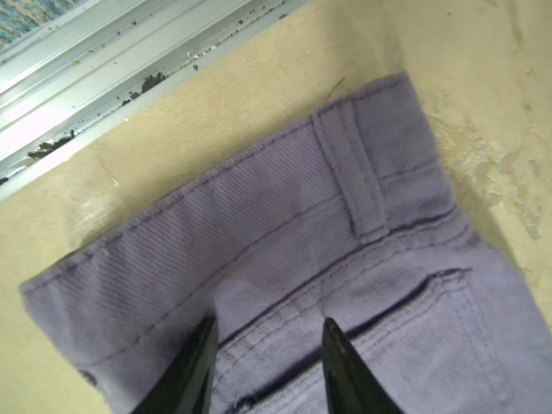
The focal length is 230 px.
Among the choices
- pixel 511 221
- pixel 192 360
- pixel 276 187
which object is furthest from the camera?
pixel 511 221

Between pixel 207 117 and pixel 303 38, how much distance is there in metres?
0.053

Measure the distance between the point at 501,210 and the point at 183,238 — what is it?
0.528 ft

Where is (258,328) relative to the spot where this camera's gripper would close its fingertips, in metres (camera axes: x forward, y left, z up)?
(0.002, 0.006, 0.000)

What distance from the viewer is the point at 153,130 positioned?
0.323 ft

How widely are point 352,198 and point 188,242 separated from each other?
0.070 meters

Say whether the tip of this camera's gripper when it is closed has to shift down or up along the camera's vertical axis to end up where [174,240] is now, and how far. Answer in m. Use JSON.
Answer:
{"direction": "up", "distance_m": 0.036}

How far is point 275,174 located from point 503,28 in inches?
5.03

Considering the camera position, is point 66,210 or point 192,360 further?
point 66,210

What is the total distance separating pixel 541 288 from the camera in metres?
0.139

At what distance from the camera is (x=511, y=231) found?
0.129 metres

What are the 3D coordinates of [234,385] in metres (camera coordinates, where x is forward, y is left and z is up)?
(0.102, 0.018, -0.073)

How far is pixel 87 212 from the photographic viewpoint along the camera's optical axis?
0.326ft

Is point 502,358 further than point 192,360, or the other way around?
point 502,358

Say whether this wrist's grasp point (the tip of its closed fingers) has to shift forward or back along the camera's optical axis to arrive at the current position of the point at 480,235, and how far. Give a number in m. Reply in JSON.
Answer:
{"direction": "forward", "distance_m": 0.028}

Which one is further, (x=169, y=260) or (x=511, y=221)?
(x=511, y=221)

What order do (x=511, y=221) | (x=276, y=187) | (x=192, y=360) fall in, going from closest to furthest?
1. (x=192, y=360)
2. (x=276, y=187)
3. (x=511, y=221)

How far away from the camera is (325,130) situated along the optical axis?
0.327ft

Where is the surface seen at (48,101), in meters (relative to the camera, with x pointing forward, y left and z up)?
(0.098, 0.100, 0.043)

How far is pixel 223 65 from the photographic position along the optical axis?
0.322ft

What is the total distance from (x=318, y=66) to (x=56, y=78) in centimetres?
11.6

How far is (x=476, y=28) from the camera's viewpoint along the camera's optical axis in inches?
4.27

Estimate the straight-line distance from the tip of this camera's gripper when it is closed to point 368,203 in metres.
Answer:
0.066

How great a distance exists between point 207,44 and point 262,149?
50 mm

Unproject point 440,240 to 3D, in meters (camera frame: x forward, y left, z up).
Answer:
(0.114, -0.079, -0.015)

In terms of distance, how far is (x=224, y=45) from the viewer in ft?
0.323

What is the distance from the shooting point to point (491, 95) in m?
0.115
